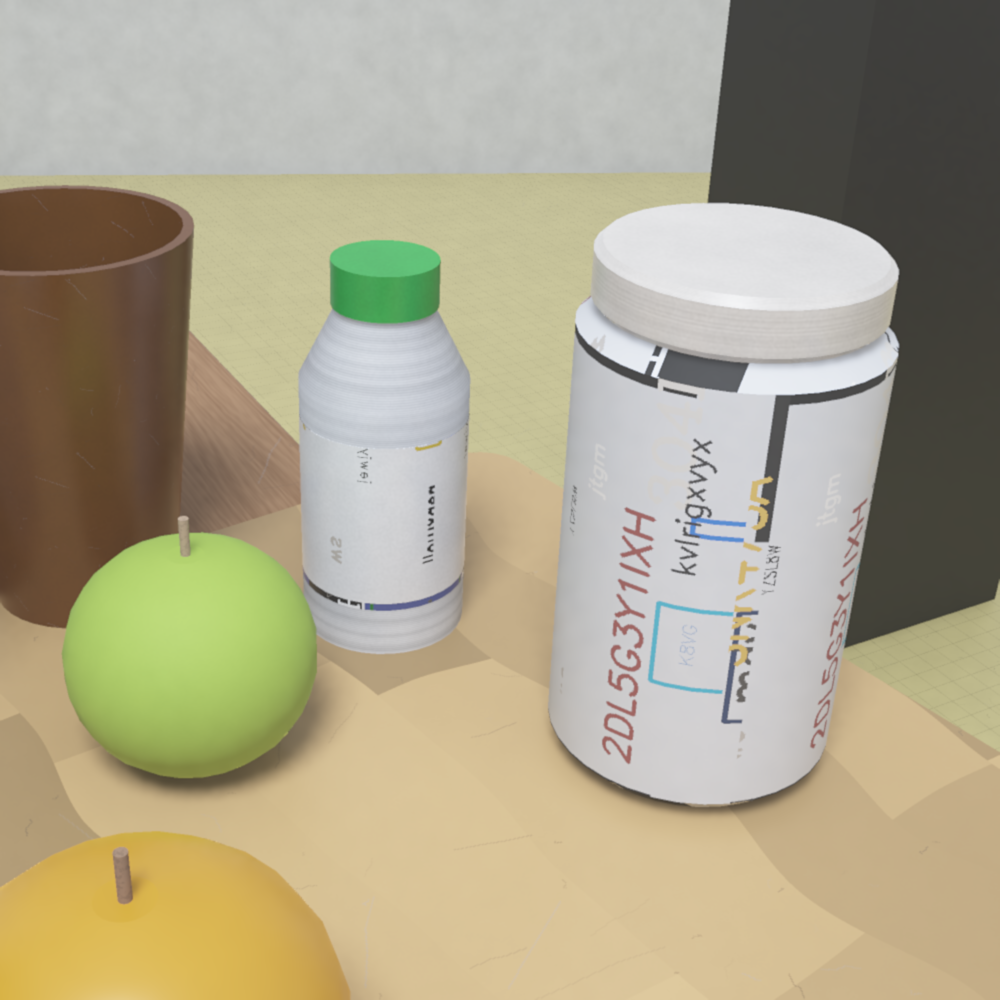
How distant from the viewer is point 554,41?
3.11 meters

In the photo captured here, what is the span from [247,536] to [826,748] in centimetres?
20.1

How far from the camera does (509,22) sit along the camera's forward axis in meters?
3.07

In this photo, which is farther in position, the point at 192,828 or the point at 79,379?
the point at 79,379

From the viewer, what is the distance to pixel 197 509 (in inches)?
19.88

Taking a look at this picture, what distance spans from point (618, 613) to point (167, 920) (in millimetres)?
145

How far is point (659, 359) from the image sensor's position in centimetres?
32.3

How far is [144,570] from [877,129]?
43.81 inches

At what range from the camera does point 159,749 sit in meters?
0.35

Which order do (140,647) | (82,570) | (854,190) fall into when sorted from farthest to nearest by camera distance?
(854,190)
(82,570)
(140,647)

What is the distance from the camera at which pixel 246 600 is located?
357mm

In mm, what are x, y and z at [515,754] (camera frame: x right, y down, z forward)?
(4, 68, 394)

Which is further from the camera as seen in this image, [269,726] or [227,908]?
[269,726]

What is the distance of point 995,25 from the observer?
134.2cm

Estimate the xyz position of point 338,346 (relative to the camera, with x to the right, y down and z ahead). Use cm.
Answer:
(-4.3, -4.1, 39.8)

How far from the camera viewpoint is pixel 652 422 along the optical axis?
327mm

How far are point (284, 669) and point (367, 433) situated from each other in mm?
73

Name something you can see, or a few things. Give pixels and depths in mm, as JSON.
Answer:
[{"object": "bottle", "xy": [384, 455], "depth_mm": 401}, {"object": "jar", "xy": [716, 495], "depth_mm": 329}]
